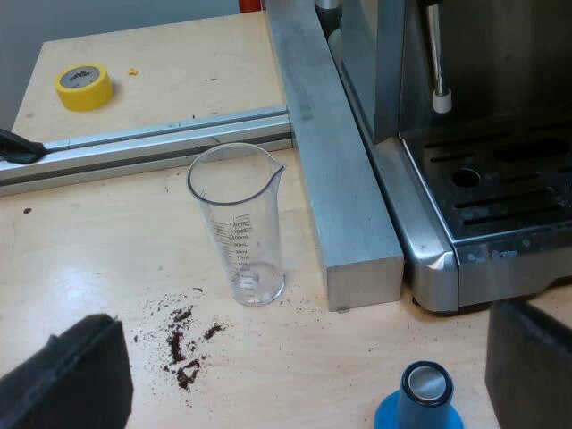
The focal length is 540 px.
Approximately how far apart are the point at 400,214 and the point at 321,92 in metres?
0.163

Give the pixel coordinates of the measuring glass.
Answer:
[239,223]

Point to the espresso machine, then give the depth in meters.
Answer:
(483, 179), 0.379 meters

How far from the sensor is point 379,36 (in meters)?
0.364

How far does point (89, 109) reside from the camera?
575 mm

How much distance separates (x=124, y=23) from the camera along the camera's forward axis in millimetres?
743

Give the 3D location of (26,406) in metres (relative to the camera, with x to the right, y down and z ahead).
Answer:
(-0.040, 0.027, 0.083)

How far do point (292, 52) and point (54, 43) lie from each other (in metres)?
0.337

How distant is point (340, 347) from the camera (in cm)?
36.3

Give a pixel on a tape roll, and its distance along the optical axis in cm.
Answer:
(85, 88), 56.4 cm

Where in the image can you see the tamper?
(425,397)

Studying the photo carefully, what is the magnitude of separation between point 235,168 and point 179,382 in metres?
0.145

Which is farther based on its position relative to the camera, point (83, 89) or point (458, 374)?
point (83, 89)

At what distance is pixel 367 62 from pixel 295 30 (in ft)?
0.589

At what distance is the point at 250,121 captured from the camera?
0.505m

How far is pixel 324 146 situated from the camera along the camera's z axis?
43.1 centimetres

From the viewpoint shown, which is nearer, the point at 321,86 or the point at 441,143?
the point at 441,143

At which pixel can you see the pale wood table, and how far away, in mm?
[89, 268], 429 mm

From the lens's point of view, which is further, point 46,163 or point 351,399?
point 46,163

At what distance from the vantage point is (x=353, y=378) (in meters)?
0.348

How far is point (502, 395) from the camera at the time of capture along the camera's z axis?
0.363 ft

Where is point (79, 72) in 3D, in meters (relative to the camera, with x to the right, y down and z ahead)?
(-0.228, -0.165, 0.582)
